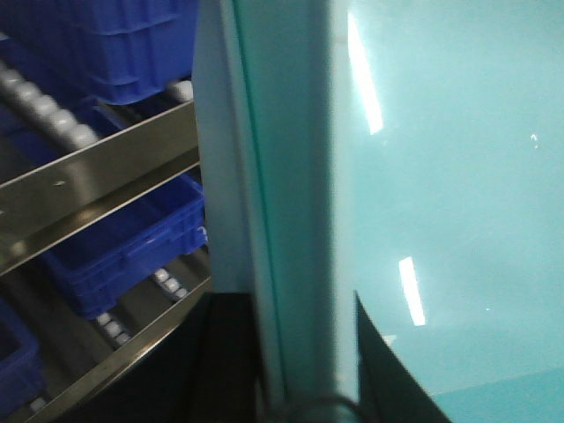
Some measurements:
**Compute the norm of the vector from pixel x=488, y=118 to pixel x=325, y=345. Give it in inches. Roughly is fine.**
roughly 6 inches

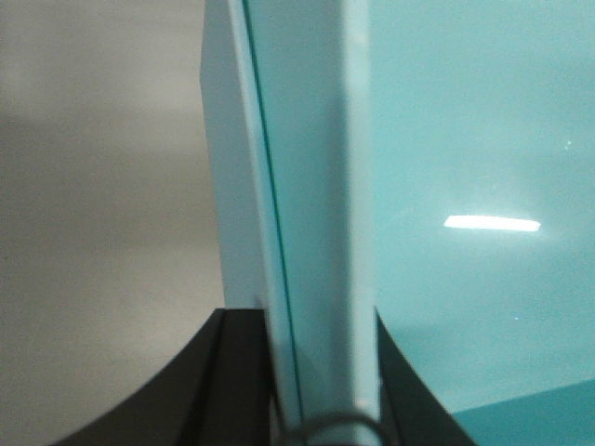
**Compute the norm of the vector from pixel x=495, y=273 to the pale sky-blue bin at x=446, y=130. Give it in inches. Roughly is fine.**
roughly 3 inches

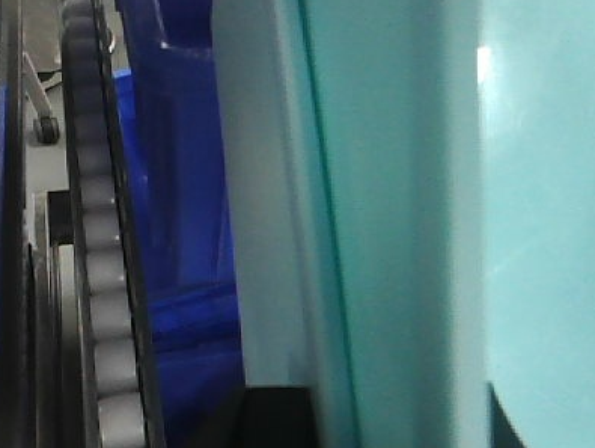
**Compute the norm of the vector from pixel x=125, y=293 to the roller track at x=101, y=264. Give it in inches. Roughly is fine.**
roughly 1 inch

